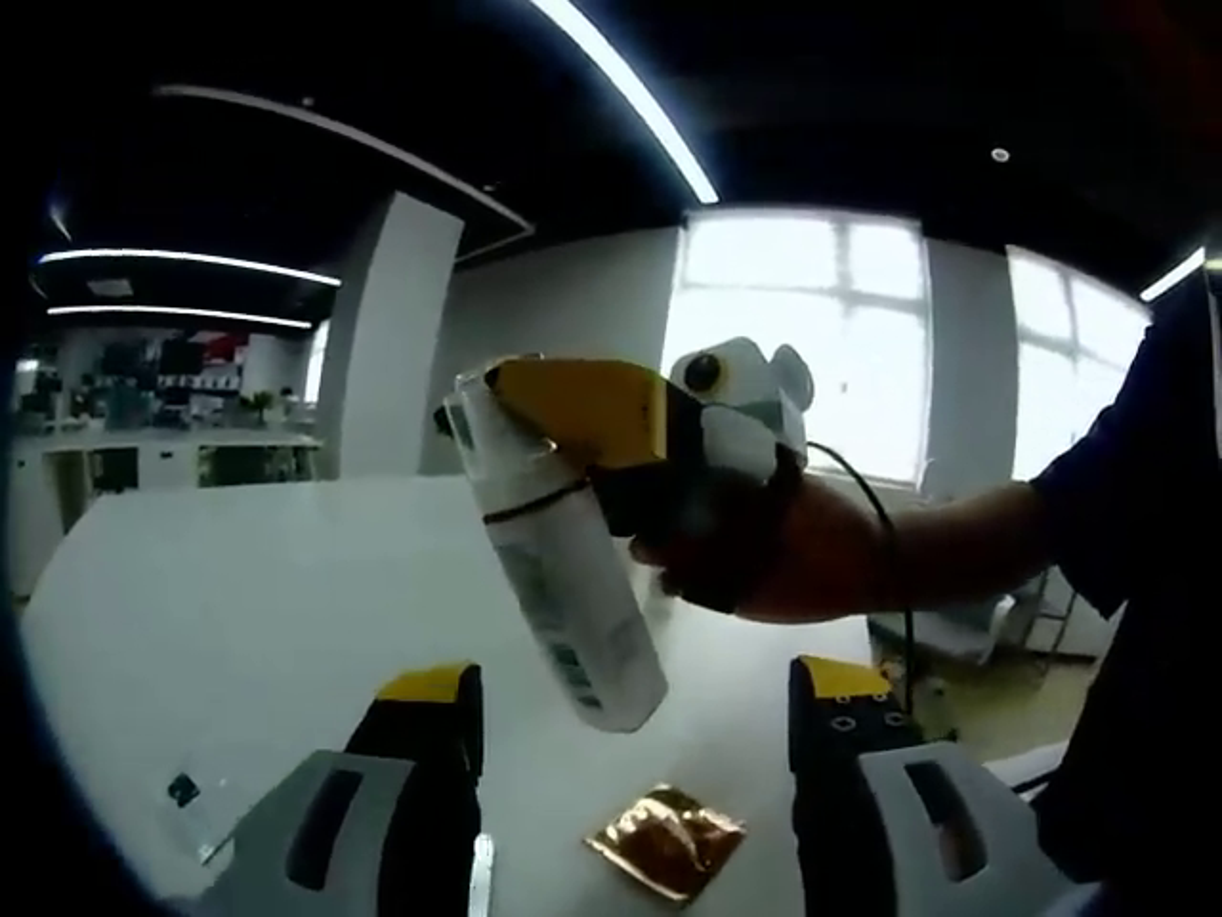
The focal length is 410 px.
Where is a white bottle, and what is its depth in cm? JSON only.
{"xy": [541, 511], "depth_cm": 10.2}
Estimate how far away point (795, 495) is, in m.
0.172
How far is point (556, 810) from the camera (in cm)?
15.5
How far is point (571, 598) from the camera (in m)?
0.106
